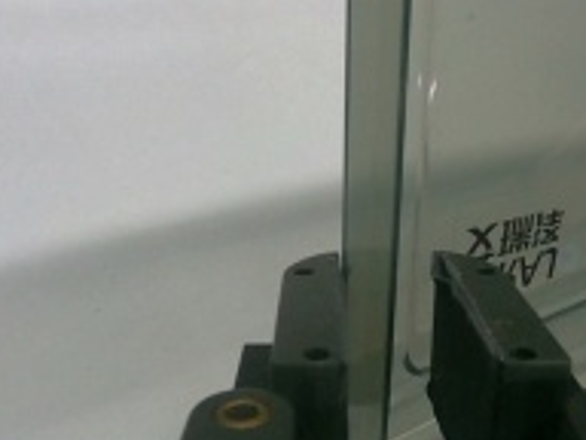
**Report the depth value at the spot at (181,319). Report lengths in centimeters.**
Somewhere near 14.1 cm.

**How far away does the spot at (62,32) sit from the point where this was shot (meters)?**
Depth: 0.163 m.

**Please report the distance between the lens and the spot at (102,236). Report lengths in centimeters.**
Close to 14.3 cm.

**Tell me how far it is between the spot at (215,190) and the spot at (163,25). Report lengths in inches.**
Straight line: 1.9 in.

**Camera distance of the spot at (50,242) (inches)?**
It's roughly 5.4 in from the lens.

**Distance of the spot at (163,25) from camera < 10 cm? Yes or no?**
no

